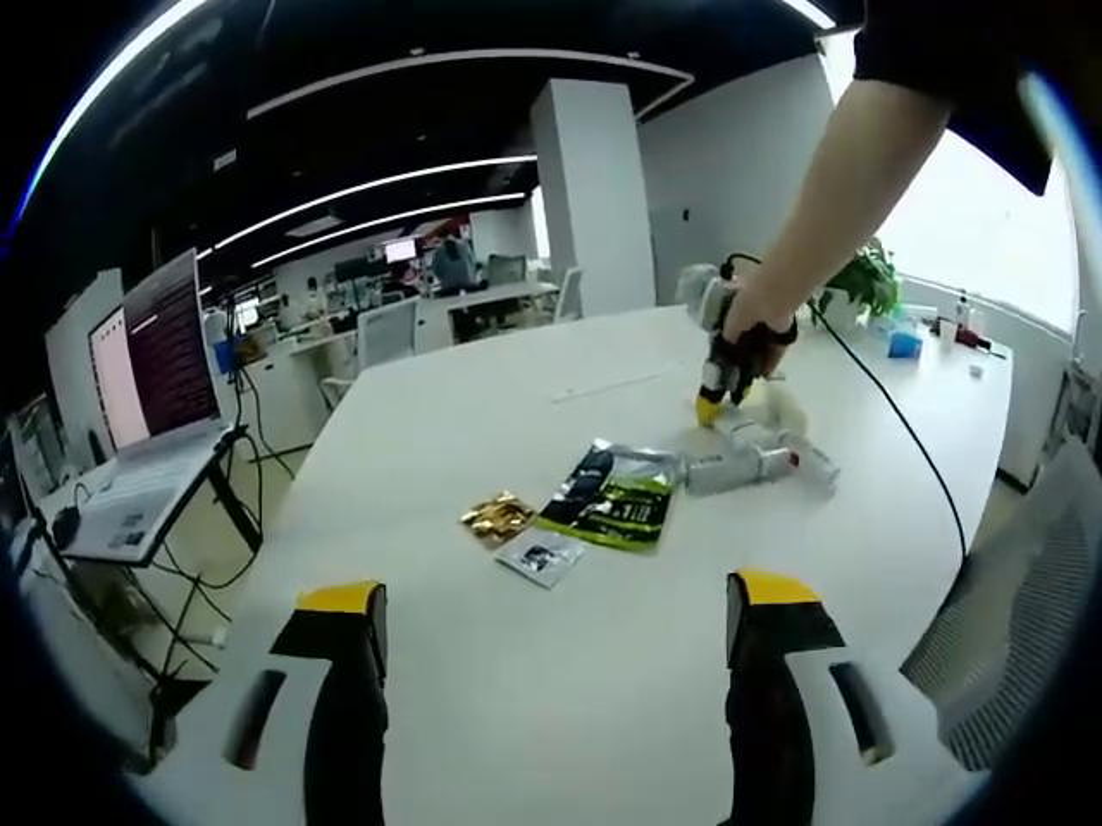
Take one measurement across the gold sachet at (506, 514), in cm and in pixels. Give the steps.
True span ≈ 6.0 cm
Opposite edges: (474, 532), (526, 504)
Span in the image = √((526 − 474)² + (532 − 504)²) = 59 px
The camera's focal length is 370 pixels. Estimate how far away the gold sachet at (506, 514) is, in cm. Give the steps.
Depth = focal length × true span ÷ span in the image = 370 × 6.0 ÷ 59 = 37.6 cm
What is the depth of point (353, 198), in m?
4.183
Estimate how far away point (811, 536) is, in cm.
25.7
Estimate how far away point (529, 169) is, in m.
4.915
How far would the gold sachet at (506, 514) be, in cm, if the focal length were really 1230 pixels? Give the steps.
Depth = focal length × true span ÷ span in the image = 1230 × 6.0 ÷ 59 = 125.1 cm
